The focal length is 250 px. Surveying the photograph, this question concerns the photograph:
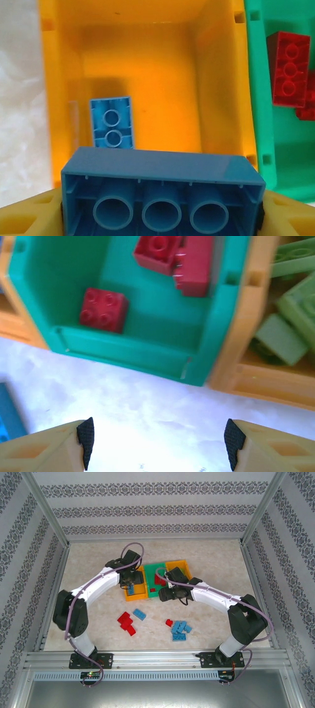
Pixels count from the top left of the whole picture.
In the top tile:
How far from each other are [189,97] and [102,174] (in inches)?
6.25

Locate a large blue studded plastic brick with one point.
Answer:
(162,211)

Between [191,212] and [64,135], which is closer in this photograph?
[191,212]

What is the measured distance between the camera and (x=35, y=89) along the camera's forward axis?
207 mm

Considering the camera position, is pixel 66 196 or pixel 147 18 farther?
pixel 147 18

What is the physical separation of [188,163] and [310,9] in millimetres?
211

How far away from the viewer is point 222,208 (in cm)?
8.2

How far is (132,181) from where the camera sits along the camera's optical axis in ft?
0.27

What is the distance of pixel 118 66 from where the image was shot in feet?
0.70

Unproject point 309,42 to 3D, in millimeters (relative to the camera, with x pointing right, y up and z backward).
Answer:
(134, 67, -214)

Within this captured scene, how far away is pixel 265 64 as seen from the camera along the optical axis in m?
0.15

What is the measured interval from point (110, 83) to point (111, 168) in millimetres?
144

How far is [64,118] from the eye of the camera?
13.7 cm

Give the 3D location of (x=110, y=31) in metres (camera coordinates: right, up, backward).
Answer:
(-0.040, 0.075, -0.211)

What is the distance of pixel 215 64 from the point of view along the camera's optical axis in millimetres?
179

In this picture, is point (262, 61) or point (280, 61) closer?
point (262, 61)

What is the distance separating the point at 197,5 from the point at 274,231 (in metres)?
0.16

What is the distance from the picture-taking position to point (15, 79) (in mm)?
205
